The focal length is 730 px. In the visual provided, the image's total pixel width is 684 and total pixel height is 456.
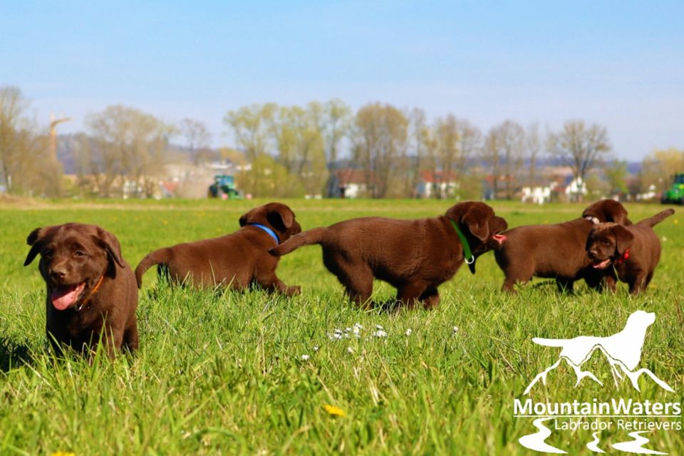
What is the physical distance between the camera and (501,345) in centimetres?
386

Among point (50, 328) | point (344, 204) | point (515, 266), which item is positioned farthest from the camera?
point (344, 204)

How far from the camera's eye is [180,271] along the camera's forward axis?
20.2 feet

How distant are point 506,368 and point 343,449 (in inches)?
51.1

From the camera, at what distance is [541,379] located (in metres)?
3.19

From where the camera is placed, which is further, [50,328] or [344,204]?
[344,204]

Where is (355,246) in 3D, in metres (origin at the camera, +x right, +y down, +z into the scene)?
(0.11, 0.15, 5.83)

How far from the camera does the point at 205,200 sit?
45.5 metres

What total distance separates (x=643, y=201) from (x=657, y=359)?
79.4 meters

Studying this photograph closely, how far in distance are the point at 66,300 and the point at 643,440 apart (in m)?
2.54

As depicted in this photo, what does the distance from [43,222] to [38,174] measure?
188 feet

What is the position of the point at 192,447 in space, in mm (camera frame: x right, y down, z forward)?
(-506, 743, 2467)

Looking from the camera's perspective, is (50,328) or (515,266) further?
(515,266)

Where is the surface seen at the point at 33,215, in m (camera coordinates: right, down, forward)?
(-10.43, -0.42, 24.56)

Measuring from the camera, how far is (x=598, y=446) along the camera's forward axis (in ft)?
8.41

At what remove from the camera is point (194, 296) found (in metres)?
5.38

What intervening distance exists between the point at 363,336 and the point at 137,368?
3.94ft

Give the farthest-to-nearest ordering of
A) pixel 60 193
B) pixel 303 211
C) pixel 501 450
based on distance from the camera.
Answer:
pixel 60 193 > pixel 303 211 > pixel 501 450

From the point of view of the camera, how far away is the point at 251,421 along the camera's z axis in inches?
104

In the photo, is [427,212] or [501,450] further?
[427,212]

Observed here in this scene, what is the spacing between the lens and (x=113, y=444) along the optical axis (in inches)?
96.7

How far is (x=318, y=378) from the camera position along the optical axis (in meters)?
3.04

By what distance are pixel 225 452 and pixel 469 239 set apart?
3.95 meters
